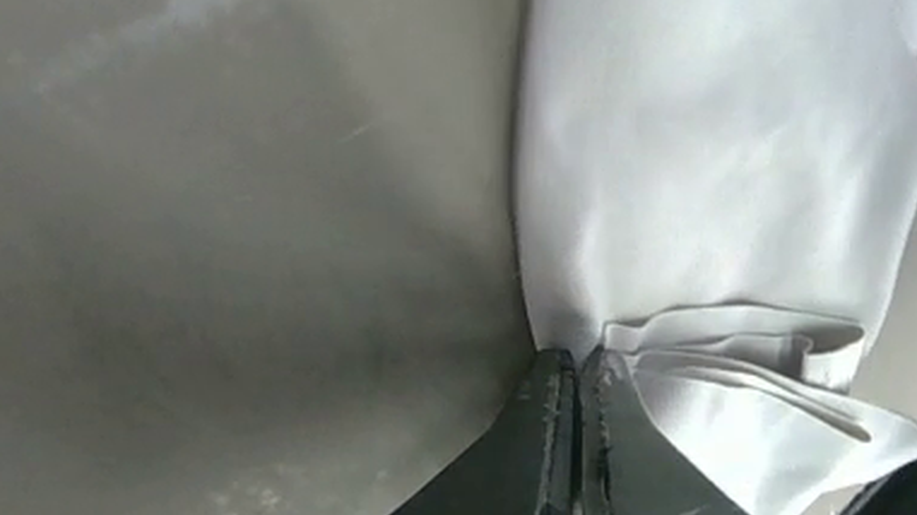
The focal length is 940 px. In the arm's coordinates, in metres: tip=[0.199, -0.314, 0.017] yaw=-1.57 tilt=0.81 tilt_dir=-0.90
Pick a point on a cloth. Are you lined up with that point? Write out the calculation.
Cloth: pixel (735, 119)
Going straight down, the gripper lands at: (553, 356)
Error right in the picture ≈ 0.035 m
Error up in the picture ≈ 0.035 m
Picture right, in the arm's axes = (cos(yaw), sin(yaw)) = (cos(-1.57), sin(-1.57)) = (0.001, -1.000)
Picture up, in the arm's axes = (-sin(yaw), cos(yaw)) = (1.000, 0.001)
Move = error right × picture right + error up × picture up = 0.035 × (0.001, -1.000) + 0.035 × (1.000, 0.001) = (0.035, -0.035) m
Goal = tip + move = (0.199, -0.314) + (0.035, -0.035) = (0.234, -0.349) m
Length of the move = √(0.035² + (-0.035)²) = 0.049 m
Lined up (within 0.02 m)? 0.049 ≥ 0.02, so no
